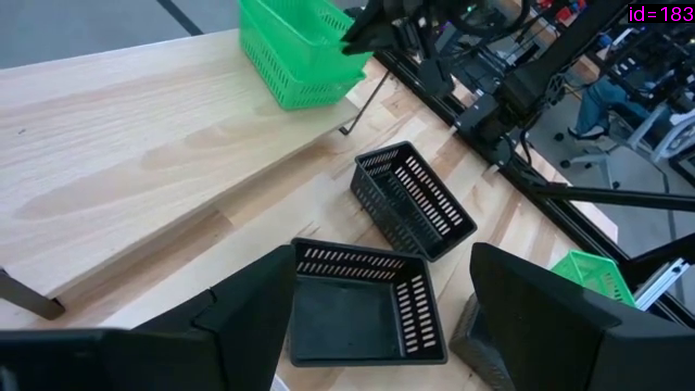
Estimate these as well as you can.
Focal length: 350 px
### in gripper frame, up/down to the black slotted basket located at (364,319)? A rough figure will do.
Down by 0.20 m

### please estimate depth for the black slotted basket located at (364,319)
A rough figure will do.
0.38 m

